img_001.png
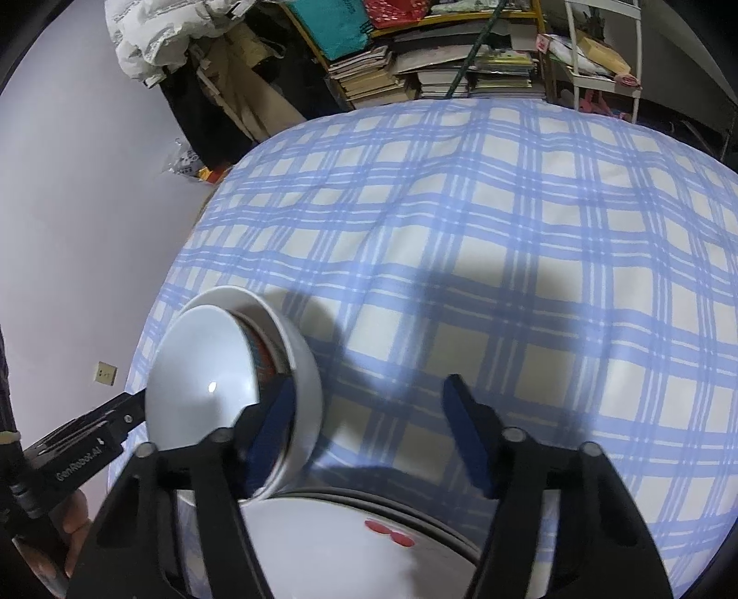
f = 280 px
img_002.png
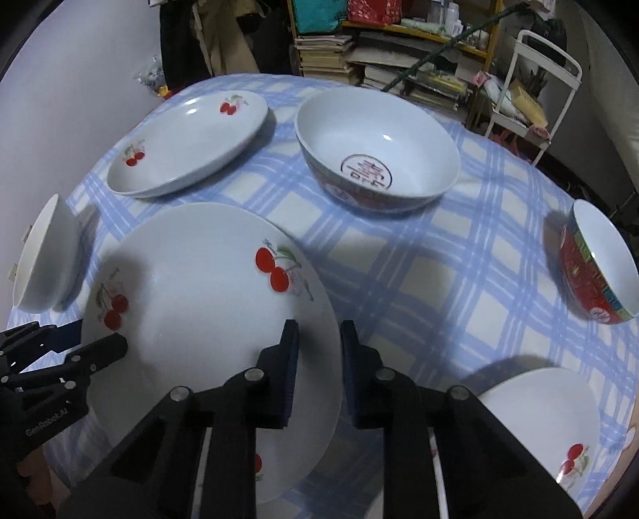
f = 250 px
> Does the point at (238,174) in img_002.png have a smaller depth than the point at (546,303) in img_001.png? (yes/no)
no
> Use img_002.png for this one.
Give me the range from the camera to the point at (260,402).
6.8 cm
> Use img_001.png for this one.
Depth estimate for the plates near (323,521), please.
11.9 cm
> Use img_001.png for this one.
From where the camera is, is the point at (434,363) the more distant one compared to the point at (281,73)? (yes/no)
no
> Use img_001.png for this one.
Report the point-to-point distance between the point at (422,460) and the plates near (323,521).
6.4 cm
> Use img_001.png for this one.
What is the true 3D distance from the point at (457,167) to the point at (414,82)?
80.7 cm
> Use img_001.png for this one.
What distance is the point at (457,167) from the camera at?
19.2 cm
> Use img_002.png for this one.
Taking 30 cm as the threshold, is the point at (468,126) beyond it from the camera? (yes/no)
yes
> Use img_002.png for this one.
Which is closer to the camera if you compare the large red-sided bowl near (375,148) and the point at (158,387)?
the point at (158,387)
